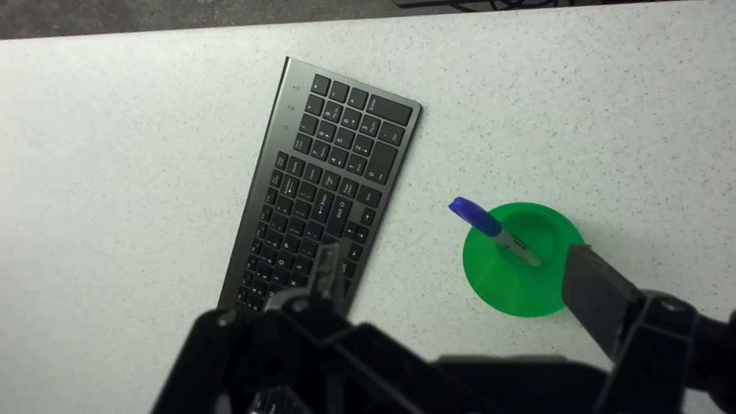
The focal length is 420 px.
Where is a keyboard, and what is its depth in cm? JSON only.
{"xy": [341, 122], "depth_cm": 38.7}
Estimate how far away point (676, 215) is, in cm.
31.4
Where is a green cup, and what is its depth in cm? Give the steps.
Location: (520, 288)
Opposite edges: (503, 312), (535, 204)
Apparent size = √((535 - 503)² + (312 - 204)²) = 113 px
Real size ≈ 7.8 cm
Depth = focal length · real size / apparent size = 420 · 7.8 / 113 = 29.0 cm
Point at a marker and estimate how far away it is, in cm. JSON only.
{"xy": [463, 207], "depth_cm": 25.3}
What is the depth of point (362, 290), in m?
0.419
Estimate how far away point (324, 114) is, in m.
0.390
